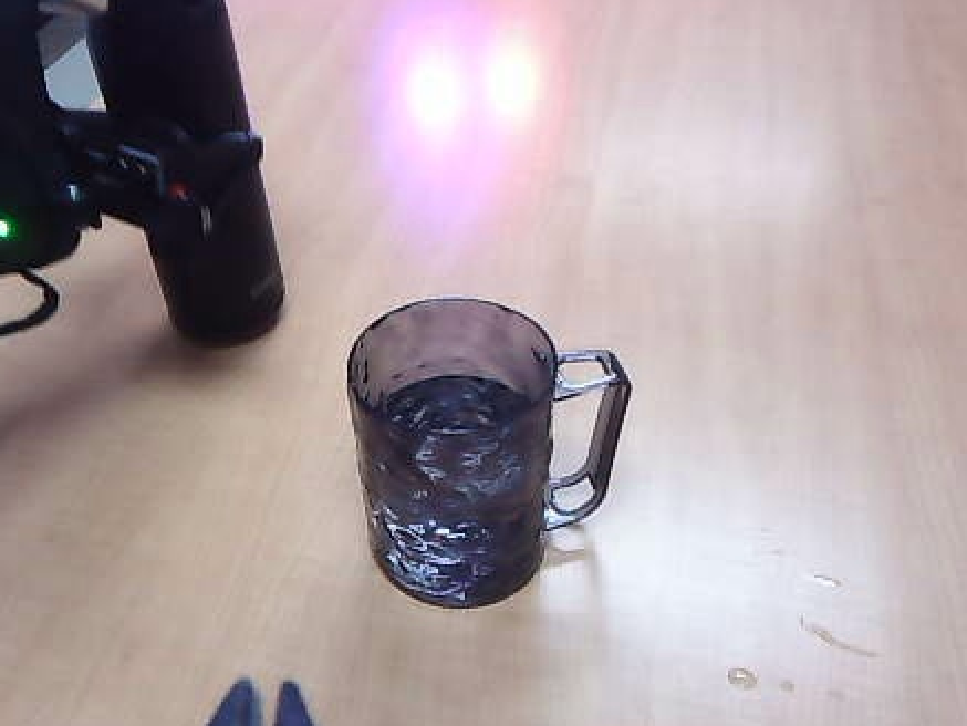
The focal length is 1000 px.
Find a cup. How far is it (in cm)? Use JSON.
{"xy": [456, 384], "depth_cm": 41.2}
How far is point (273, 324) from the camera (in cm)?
55.4
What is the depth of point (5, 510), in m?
0.46
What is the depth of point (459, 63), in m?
0.80
